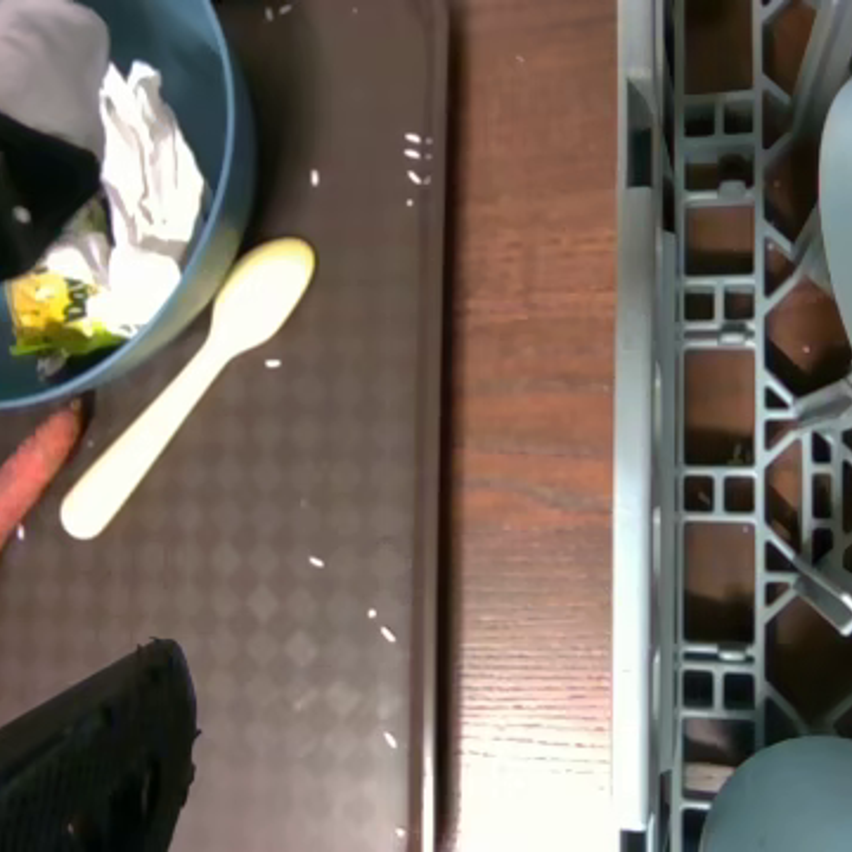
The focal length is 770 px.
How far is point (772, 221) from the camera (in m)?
0.27
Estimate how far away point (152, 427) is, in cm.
32.5
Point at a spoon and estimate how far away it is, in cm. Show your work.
Pixel: (261, 292)
Edge pixels: (80, 538), (299, 241)
Apparent size = sqrt((299 - 80)^2 + (538 - 241)^2) = 369 px
Real size: about 15.9 cm
Distance from the camera = focal length * real size / apparent size = 770 * 15.9 / 369 = 33.2 cm
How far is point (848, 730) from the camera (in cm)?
25.5
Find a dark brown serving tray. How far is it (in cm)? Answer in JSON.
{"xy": [287, 486], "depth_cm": 31.5}
